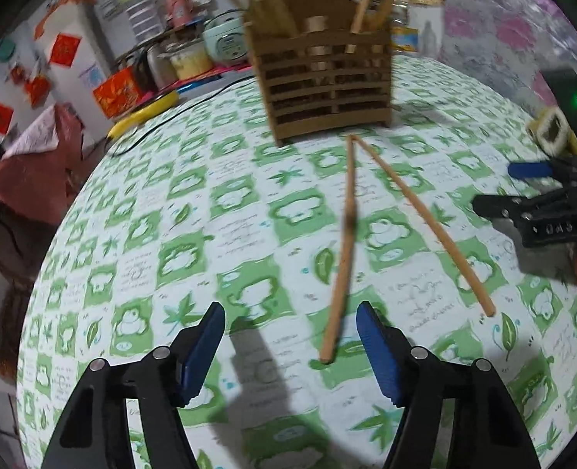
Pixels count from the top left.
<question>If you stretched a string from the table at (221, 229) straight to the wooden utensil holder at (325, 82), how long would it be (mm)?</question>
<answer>171</answer>
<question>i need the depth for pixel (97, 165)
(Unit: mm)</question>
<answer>377</answer>
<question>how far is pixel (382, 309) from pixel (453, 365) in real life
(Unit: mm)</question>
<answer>57</answer>
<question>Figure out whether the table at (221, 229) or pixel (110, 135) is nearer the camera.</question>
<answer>table at (221, 229)</answer>
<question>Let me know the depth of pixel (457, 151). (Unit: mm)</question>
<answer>196</answer>
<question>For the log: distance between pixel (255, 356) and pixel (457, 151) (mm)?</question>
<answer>264</answer>
